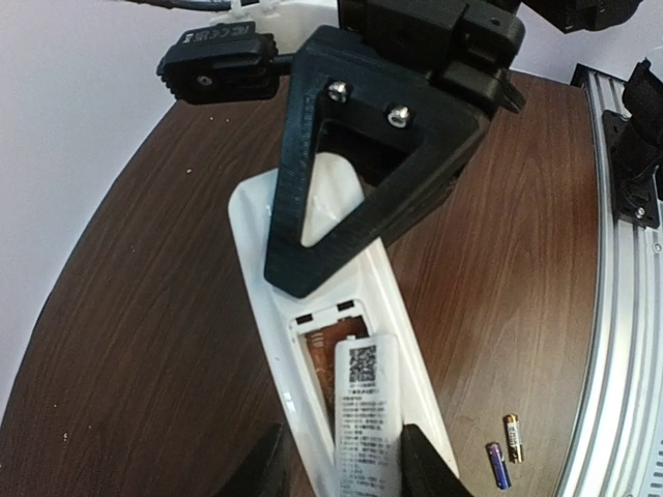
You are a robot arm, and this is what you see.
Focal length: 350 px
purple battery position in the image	(498, 465)
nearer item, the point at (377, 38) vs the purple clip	Can't see any purple clip
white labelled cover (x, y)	(368, 414)
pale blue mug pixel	Can't see any pale blue mug
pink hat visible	No
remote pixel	(254, 243)
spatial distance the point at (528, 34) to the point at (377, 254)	560 millimeters
